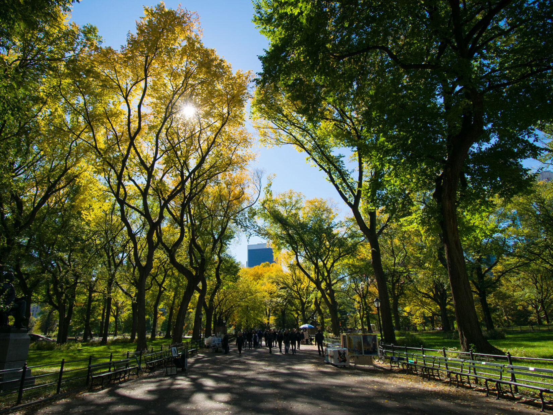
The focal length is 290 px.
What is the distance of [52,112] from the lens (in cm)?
1630

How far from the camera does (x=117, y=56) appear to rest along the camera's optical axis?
1409cm

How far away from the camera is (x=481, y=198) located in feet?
42.7

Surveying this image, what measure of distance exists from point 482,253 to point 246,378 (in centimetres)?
2581

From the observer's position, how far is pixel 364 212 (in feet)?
63.1

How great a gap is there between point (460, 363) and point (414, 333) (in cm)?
3297

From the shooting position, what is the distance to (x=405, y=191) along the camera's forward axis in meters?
16.4

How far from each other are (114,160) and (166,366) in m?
11.4

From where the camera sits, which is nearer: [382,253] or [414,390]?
[414,390]

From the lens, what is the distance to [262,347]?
31.8m

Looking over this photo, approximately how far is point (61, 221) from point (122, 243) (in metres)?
8.58

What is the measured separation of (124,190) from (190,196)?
3903 millimetres

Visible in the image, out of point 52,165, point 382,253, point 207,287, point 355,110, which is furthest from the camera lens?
point 207,287

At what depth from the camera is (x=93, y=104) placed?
50.2ft

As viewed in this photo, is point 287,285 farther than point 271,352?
Yes

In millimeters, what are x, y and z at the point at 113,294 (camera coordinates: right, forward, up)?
(-16172, 28500, -8575)

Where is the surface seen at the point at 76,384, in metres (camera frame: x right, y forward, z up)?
(-6.85, 9.86, -6.06)

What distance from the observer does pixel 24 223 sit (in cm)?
1705

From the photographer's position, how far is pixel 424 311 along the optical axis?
4756 centimetres

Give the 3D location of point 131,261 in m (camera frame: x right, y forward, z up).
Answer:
(-15.70, 31.27, -5.91)

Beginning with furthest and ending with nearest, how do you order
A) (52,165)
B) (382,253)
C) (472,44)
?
(382,253), (52,165), (472,44)

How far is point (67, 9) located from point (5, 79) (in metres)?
3.94

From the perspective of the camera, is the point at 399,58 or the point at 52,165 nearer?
the point at 399,58
